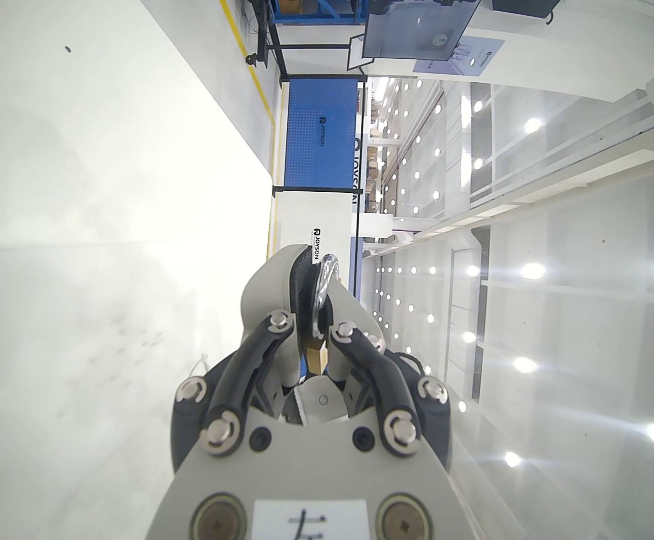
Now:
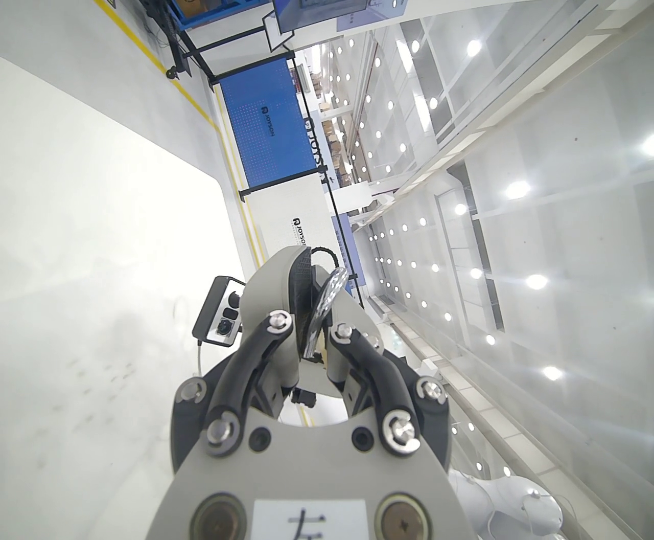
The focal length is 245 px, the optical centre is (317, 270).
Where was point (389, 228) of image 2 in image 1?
[398, 265]
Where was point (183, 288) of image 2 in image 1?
[219, 272]
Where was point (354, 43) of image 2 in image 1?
[422, 85]
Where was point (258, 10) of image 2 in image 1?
[348, 29]
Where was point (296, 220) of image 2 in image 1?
[317, 230]
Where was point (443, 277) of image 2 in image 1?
[435, 330]
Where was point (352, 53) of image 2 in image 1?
[417, 93]
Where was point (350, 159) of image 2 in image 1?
[382, 189]
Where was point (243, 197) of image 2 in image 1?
[275, 193]
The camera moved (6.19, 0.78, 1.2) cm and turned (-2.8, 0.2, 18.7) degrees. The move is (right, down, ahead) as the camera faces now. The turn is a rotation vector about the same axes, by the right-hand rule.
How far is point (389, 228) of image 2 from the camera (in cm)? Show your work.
Same point in image 1: (398, 265)
Lens distortion: small
With the camera's turn undone = (398, 265) rotated by (2.8, -0.2, -18.7) degrees = (390, 228)
Shift in x = 390 - 389 = 1 px, too small to triangulate
Depth ≈ 957.1 cm
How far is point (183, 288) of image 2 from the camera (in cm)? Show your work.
Same point in image 1: (219, 272)
Lens distortion: small
With the camera's turn undone = (219, 272) rotated by (2.8, -0.2, -18.7) degrees = (222, 292)
Shift in x = 222 - 183 = 39 px
Pixels from centre = 222 - 317 = -95 px
Depth = (focal length × move right - pixels from centre × move ahead) / shift = (245 × 6.19 - (-95) × 1.2) / 39 = (1516.55 - (-114)) / 39 = 1630.55 / 39 = 41.8 cm
